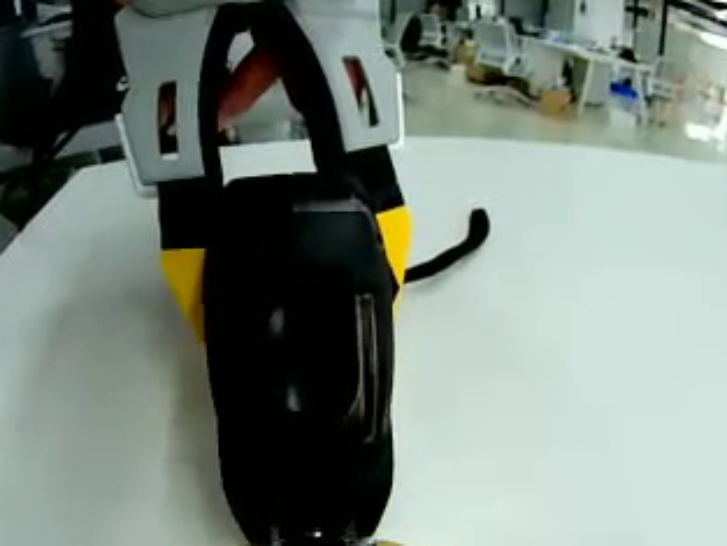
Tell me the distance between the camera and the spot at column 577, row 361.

200 millimeters

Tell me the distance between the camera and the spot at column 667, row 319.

229 millimeters

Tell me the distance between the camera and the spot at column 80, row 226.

313 millimeters

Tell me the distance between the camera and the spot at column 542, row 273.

264 millimeters

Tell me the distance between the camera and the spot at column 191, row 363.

194 millimeters

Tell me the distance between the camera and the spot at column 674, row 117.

3833 millimeters

